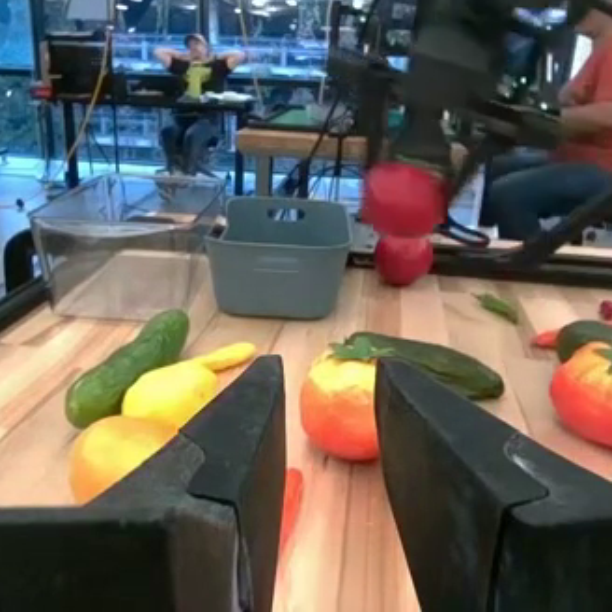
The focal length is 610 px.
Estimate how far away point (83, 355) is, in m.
0.512
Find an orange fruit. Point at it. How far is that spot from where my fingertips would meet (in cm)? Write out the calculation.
Where the fingertips would meet: at (330, 388), depth ≈ 11.0 cm
Orange fruit: at (122, 441), depth ≈ 31.5 cm
Forward = object depth - fingertip depth = 31.5 - 11.0 = 20.5 cm
Right of the fingertips ≈ -9.0 cm
Down from the fingertips ≈ 6.3 cm
Distance = √(forward² + right² + down²) = √(20.5² + (-9.0)² + 6.3²) = 23.3 cm
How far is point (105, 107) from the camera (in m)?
3.904
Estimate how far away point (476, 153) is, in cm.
43.8
